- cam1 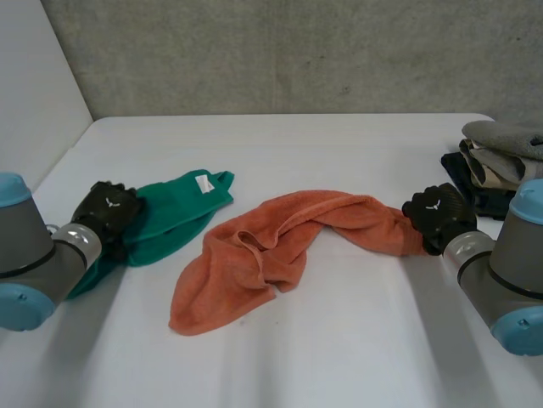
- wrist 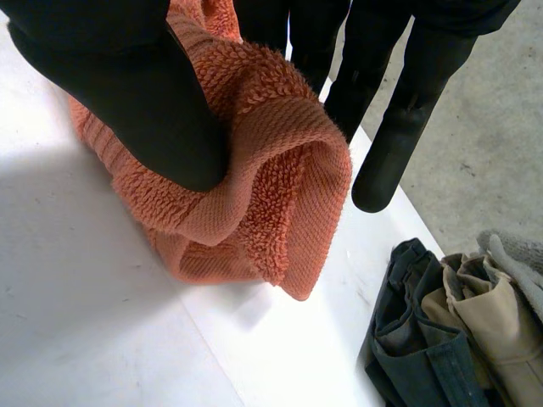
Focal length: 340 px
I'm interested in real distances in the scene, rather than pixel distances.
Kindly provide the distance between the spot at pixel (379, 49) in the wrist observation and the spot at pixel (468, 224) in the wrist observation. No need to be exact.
~22 inches
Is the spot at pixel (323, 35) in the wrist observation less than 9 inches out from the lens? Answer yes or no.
yes
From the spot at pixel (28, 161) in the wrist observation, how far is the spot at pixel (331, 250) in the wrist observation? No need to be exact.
~9 inches
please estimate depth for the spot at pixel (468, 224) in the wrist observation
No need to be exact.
~23 inches
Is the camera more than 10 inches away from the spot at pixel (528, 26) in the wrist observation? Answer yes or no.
yes
